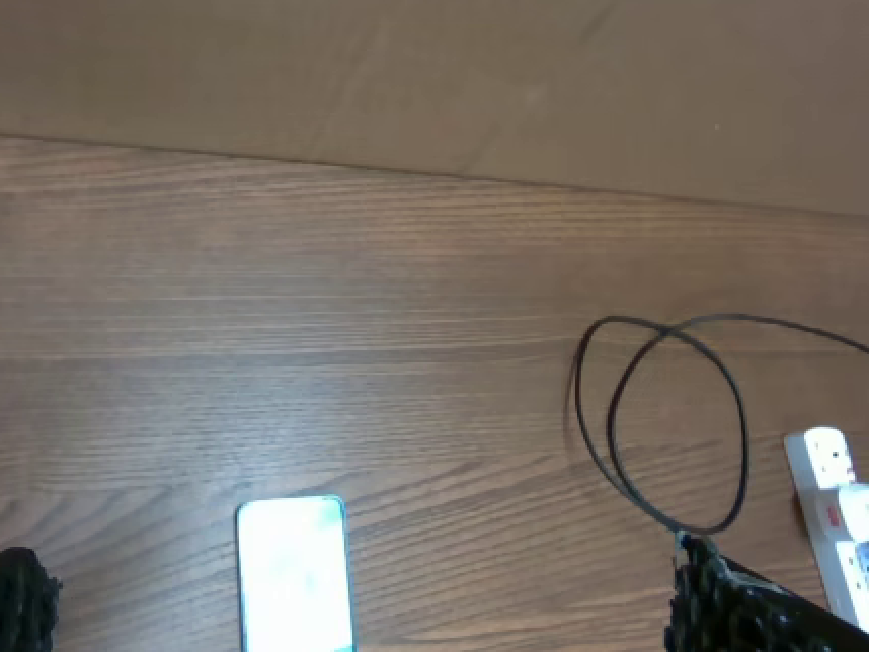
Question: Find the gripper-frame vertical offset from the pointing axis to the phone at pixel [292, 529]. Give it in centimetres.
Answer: 24.2 centimetres down

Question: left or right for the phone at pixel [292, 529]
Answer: Left

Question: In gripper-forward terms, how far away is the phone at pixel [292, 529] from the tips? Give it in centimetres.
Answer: 28.5 centimetres

